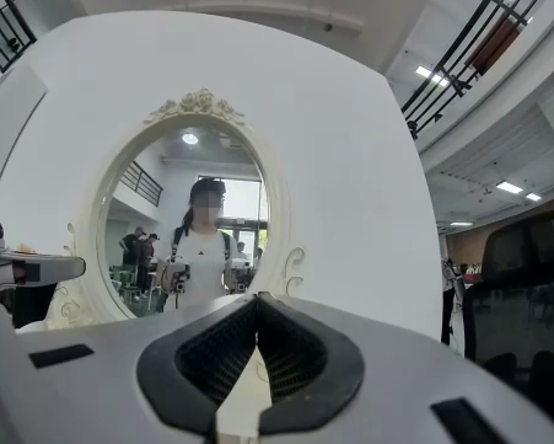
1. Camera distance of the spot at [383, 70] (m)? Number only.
2.954
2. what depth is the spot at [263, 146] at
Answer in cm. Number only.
44.8
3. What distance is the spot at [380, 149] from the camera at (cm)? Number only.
56.2
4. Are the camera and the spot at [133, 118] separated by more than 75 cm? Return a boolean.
false
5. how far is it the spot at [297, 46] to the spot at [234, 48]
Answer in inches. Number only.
12.3
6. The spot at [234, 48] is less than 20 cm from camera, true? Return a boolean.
false
